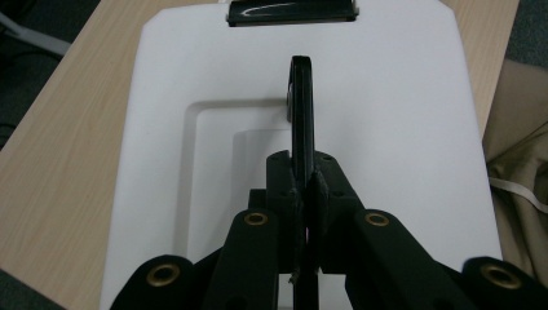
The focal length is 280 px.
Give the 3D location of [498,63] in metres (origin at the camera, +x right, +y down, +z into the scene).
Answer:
(0.281, -0.113, 0.346)

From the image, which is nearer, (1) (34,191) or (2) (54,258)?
(2) (54,258)

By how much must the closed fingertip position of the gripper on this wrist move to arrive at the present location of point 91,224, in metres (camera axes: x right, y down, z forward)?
(-0.250, 0.085, 0.253)

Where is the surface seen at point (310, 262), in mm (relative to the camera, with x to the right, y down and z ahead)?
(11, 32, 82)

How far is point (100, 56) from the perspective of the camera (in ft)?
1.453

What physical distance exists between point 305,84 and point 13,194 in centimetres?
49.4

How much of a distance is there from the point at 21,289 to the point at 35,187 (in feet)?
3.951

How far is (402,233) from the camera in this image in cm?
6.4

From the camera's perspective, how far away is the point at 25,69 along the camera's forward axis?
57.05 inches

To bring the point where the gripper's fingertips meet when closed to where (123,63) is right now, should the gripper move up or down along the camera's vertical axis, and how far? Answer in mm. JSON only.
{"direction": "up", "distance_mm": 147}

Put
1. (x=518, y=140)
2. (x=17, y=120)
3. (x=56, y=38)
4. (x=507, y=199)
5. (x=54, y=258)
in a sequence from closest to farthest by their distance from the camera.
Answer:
(x=54, y=258)
(x=507, y=199)
(x=518, y=140)
(x=17, y=120)
(x=56, y=38)

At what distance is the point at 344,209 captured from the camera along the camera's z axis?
0.072 metres

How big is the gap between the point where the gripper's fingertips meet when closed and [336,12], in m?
0.075

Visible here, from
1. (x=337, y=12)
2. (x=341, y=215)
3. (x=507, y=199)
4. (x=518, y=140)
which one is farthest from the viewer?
(x=518, y=140)

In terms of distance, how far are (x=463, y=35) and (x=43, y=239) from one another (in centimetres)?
61.8

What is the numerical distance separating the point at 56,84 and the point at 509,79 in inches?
27.78

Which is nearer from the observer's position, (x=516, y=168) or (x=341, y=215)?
(x=341, y=215)

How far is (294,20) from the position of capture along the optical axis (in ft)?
0.430

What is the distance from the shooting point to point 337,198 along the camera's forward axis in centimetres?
7.2

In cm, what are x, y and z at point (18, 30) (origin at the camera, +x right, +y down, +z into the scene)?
(-134.0, -65.6, 147.0)

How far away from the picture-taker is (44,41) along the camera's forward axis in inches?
56.08

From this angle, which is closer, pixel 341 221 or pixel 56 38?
pixel 341 221

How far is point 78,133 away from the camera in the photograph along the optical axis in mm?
408

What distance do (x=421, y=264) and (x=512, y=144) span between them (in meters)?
0.501

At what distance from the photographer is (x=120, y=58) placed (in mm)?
434

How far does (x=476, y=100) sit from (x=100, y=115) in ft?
1.668

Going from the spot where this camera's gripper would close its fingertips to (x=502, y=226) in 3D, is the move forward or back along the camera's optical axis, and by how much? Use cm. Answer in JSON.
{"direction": "forward", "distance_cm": 26.6}
